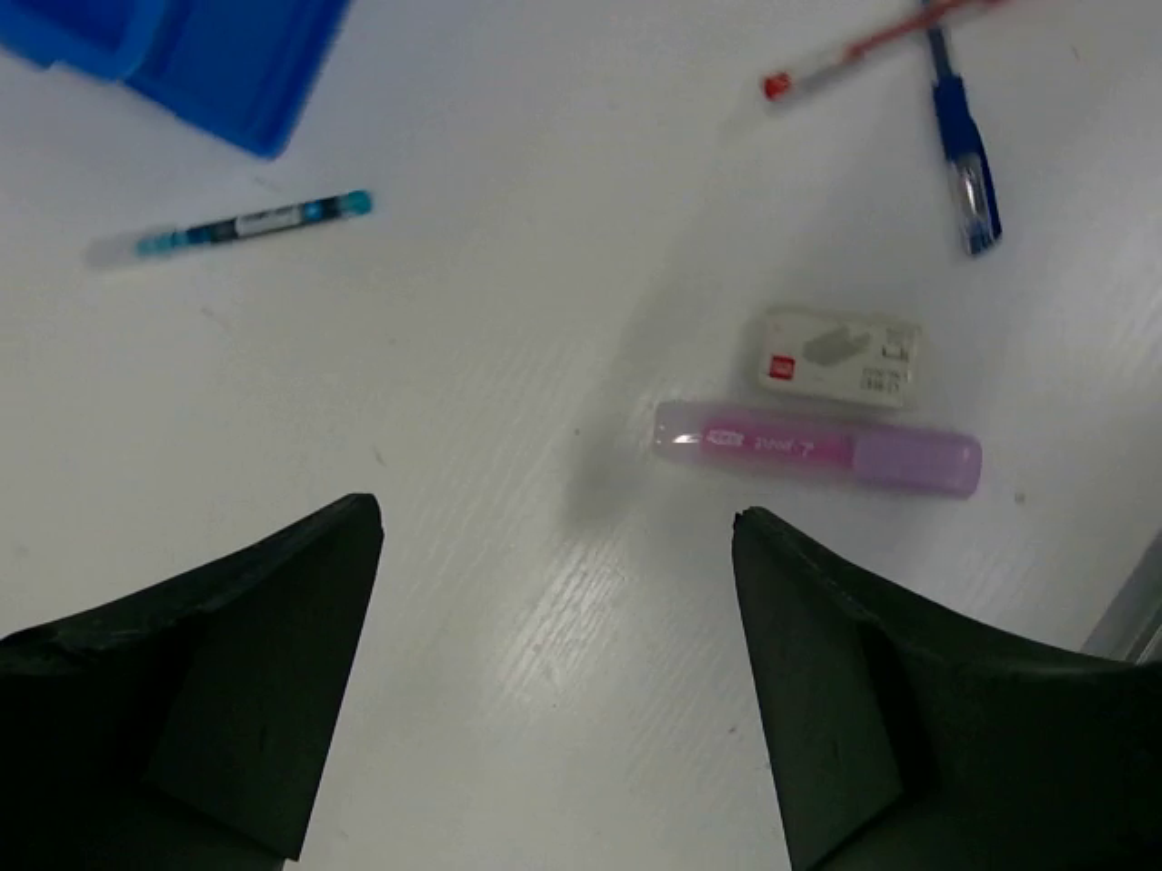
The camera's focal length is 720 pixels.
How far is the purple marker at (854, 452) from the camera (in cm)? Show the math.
Physical span ≈ 11.9 cm
Opposite edges: (656, 428), (980, 468)
Span in pixels = √((980 - 656)² + (468 - 428)²) = 326 px
Distance from the camera = focal length · physical span / span in pixels = 720 · 11.9 / 326 = 26.3 cm
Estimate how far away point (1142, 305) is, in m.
0.251
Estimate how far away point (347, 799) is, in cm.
31.0
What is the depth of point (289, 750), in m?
0.107
